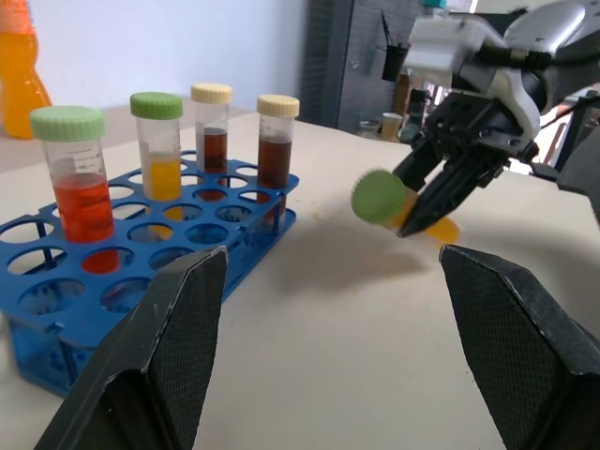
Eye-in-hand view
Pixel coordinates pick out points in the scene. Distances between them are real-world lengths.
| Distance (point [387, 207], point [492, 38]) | 0.119 m |
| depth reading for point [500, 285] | 0.073 m |
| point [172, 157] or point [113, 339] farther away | point [172, 157] |
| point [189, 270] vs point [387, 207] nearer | point [189, 270] |
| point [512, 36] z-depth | 0.267 m |
